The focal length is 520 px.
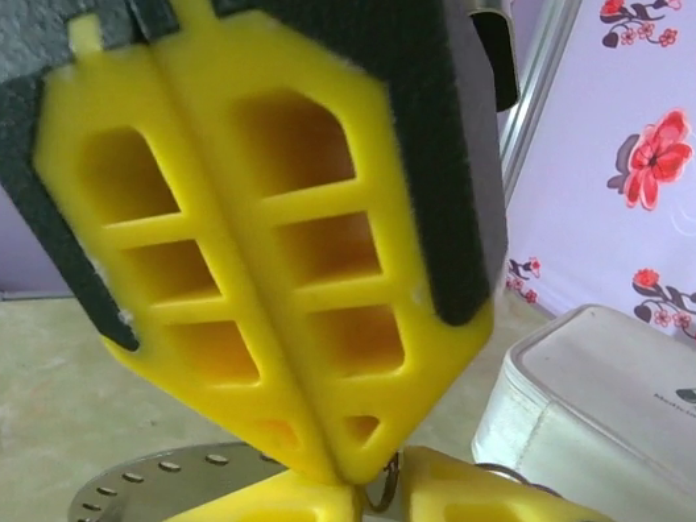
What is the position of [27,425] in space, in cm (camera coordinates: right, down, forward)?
(-21.7, 11.1, 35.1)

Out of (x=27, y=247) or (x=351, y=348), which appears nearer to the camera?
(x=351, y=348)

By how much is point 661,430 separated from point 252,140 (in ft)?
1.291

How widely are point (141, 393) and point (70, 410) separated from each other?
4.9 cm

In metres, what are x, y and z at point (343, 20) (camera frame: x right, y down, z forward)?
(0.000, -0.019, 0.041)

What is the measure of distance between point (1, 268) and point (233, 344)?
1.919 feet

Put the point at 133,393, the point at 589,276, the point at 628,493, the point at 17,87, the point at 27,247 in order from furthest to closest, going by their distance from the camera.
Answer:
the point at 589,276, the point at 27,247, the point at 133,393, the point at 628,493, the point at 17,87

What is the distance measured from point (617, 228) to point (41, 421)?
0.646 m

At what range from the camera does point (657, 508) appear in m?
0.305

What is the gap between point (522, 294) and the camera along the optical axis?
0.779 m

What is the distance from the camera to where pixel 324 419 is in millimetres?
66

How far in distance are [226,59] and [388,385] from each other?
0.039 meters

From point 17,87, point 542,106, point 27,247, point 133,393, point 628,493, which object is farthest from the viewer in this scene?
point 542,106

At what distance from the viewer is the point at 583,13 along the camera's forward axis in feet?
2.279

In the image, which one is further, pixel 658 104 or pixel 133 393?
pixel 658 104

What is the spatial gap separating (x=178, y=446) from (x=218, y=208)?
1.161 ft

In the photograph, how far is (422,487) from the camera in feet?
0.241

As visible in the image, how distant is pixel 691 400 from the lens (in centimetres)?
38.6

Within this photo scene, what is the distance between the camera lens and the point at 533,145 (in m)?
0.767

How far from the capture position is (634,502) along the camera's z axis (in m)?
0.314

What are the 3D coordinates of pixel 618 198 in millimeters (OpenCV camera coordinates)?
(350, -81, 646)

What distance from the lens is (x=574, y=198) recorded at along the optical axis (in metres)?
0.703

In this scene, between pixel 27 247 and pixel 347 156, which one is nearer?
pixel 347 156
